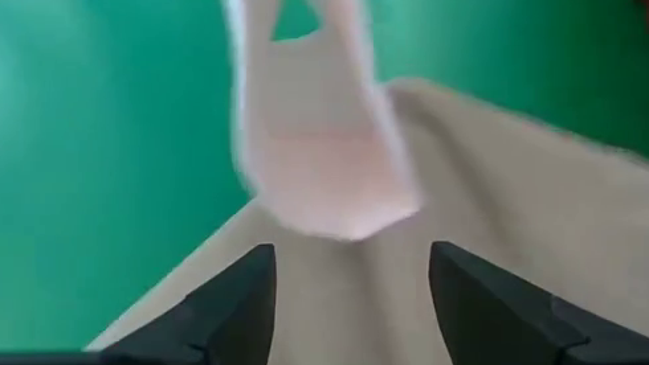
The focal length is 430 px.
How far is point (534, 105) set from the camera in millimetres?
245

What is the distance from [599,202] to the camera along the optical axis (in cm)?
15.2

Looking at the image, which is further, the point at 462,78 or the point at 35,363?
the point at 462,78

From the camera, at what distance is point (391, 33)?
278 millimetres

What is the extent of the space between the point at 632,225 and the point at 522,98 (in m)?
0.120

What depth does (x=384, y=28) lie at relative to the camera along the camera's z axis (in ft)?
0.922

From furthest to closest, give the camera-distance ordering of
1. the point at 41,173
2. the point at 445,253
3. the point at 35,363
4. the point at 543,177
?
the point at 41,173, the point at 543,177, the point at 445,253, the point at 35,363

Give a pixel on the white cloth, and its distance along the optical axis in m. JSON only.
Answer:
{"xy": [339, 288], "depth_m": 0.169}

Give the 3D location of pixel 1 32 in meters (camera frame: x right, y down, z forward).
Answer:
(-0.233, -0.109, 0.305)

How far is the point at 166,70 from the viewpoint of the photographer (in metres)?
0.274

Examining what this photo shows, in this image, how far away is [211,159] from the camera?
23.8 cm

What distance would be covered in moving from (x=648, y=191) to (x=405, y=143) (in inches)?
3.59

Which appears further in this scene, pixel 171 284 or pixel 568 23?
pixel 568 23

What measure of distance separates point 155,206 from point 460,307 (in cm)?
18.1

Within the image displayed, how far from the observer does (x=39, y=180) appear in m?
0.240

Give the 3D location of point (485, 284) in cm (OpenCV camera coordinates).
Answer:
(3.0, 1.9, 8.1)

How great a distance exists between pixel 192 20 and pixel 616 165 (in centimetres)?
26.1

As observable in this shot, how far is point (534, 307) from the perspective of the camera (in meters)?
0.072
